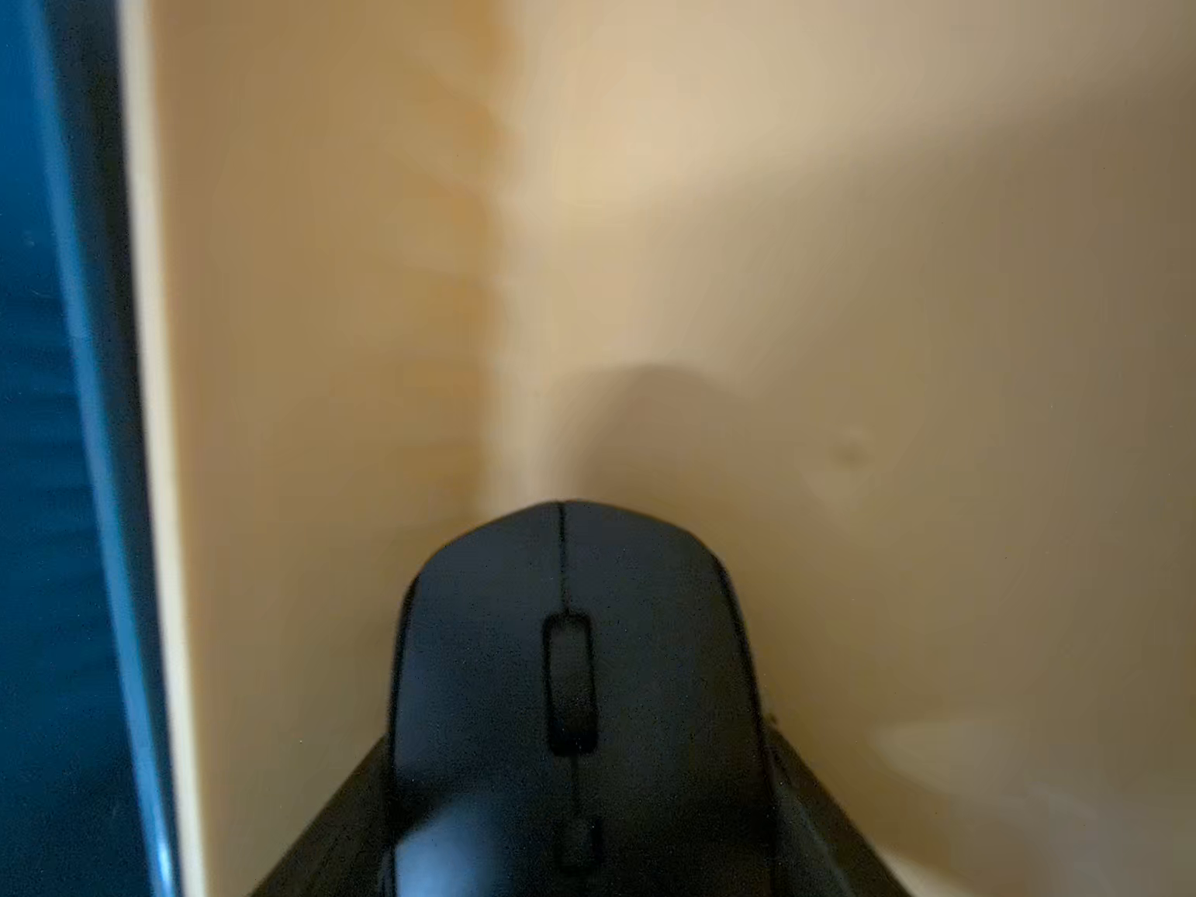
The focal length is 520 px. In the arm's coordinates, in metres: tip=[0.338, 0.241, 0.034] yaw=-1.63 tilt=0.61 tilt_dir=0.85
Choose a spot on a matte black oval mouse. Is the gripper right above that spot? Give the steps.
Matte black oval mouse: at (570, 670)
Where the gripper would land: (575, 761)
Offset right in the picture ~ 0.009 m
Offset up in the picture ~ 0.025 m
Picture right, in the arm's axes = (cos(yaw), sin(yaw)) = (cos(-1.63), sin(-1.63)) = (-0.059, -0.998)
Picture up, in the arm's axes = (-sin(yaw), cos(yaw)) = (0.998, -0.059)
Move = offset right * picture right + offset up * picture up = 0.009 * (-0.059, -0.998) + 0.025 * (0.998, -0.059) = (0.024, -0.010) m
Target = tip + move = (0.338, 0.241) + (0.024, -0.010) = (0.362, 0.231) m
Distance to move = sqrt(0.024**2 + (-0.010)**2) = 0.026 m
Lined up (within 0.02 m)? 0.026 >= 0.02, so no
